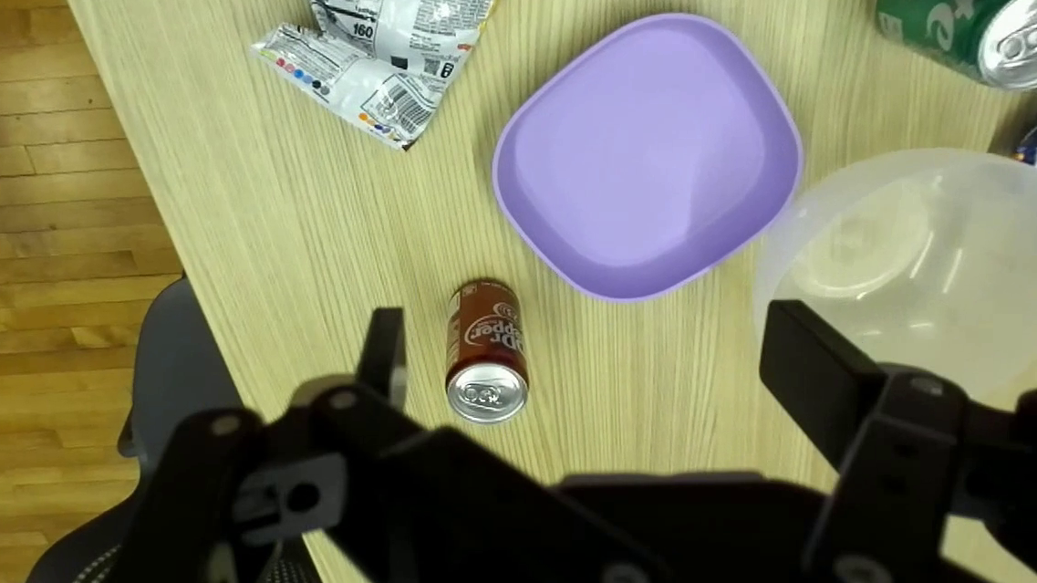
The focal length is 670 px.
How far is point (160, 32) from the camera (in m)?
0.429
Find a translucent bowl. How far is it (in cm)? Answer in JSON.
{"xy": [900, 272], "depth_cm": 51.4}
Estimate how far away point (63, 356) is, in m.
1.486
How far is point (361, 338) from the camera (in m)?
0.550
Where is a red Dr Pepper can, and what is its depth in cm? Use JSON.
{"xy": [487, 350], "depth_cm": 44.2}
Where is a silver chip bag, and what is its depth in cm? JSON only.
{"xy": [388, 35], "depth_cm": 40.5}
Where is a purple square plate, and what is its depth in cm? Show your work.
Location: (648, 159)
Edges: (533, 249), (763, 72)
Size in the image = sqrt((763 - 533)**2 + (249 - 72)**2) = 290 px
Actual size ~ 18.6 cm
Distance = focal length * actual size / size in the image = 670 * 18.6 / 290 = 43.0 cm
